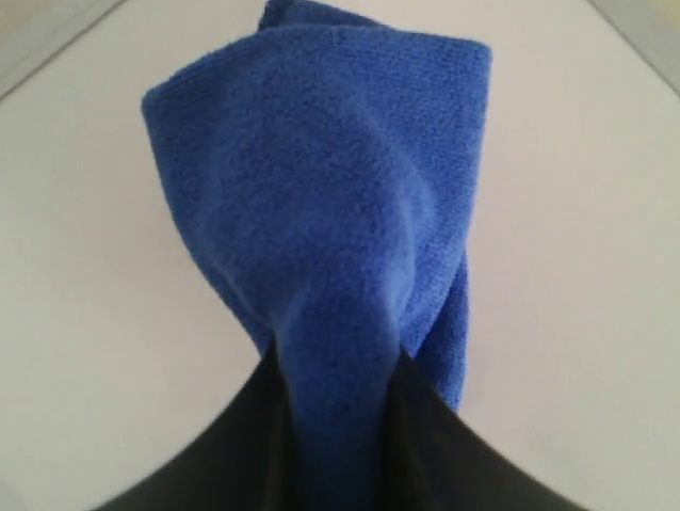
- How far is the surface at 503,400 beyond the blue cloth at 329,212 as seen from the camera?
- Approx. 6.6 centimeters.
- Depth check: which is nearer the camera, the surface at 649,234 or the surface at 317,353?
- The surface at 317,353.
- Depth estimate for the surface at 292,425, please.
- Approx. 9.2 centimeters.
- What margin of depth does the surface at 611,380 have over the surface at 352,42?
- Approx. 5.7 centimeters.
